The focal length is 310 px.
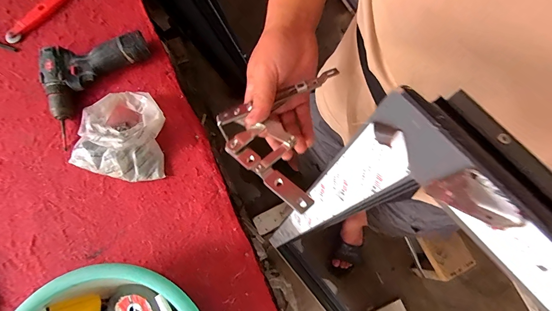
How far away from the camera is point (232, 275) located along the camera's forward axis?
1.782ft

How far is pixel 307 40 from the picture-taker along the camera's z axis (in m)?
0.39

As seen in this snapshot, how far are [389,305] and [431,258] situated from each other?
321mm

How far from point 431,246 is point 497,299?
1.793ft

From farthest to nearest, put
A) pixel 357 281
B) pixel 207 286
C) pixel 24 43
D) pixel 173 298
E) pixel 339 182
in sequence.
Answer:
pixel 357 281 > pixel 24 43 > pixel 207 286 > pixel 173 298 > pixel 339 182

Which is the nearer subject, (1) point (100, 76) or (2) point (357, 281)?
(1) point (100, 76)

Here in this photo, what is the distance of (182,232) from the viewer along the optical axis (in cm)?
55.6

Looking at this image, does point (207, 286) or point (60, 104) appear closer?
point (207, 286)

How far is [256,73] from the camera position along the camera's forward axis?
1.173 feet

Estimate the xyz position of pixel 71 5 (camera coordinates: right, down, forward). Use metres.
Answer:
(-0.458, -0.336, 0.693)

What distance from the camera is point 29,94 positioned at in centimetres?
64.1

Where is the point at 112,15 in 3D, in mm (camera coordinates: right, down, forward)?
(-361, -308, 684)

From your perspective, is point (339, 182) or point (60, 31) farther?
point (60, 31)

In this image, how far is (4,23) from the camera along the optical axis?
719 millimetres

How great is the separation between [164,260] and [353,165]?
425mm

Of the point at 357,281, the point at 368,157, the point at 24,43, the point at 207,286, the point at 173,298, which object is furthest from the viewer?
the point at 357,281

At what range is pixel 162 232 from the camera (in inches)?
21.95

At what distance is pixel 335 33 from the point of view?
2.099 feet

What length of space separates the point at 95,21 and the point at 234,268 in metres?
0.61

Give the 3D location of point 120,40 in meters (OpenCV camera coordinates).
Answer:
(-0.307, -0.227, 0.610)

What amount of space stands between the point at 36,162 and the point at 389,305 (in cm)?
132.0

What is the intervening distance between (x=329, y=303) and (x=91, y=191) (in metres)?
1.06

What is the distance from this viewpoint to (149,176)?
1.872ft
